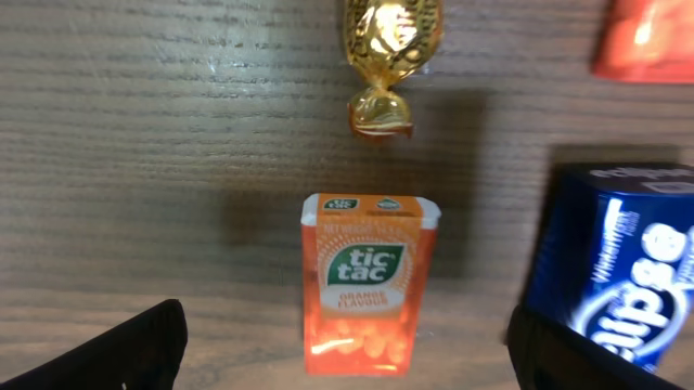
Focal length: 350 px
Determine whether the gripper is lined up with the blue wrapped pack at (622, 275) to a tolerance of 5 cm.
No
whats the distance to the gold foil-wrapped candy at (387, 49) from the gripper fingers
The gap from the gripper tips to the gold foil-wrapped candy at (387, 49) is around 7.2 cm.
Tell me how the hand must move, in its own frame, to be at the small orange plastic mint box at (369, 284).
The three-part move needed to put the fingertips on the small orange plastic mint box at (369, 284) is 0.8 cm right, 0.6 cm up and 1.1 cm forward.
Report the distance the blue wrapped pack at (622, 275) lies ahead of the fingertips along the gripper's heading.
The fingertips would come level with the blue wrapped pack at (622, 275) after a forward move of 0.9 cm.
